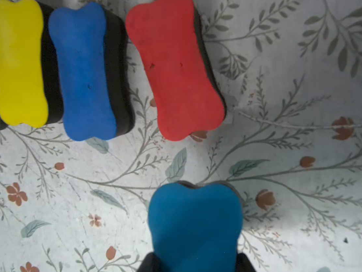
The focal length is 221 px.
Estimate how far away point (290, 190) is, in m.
0.133
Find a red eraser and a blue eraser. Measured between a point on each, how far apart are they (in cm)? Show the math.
Red eraser: pixel (175, 61), depth ≈ 11.5 cm
Blue eraser: pixel (195, 218), depth ≈ 8.4 cm
Gap across the image ≈ 6.6 cm
Depth gap = 11.5 - 8.4 = 3.1 cm
Distance = sqrt(gap across the image^2 + depth gap^2) = sqrt(6.6^2 + 3.1^2) = 7.3 cm
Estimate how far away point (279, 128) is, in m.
0.130
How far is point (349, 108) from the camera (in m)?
0.121
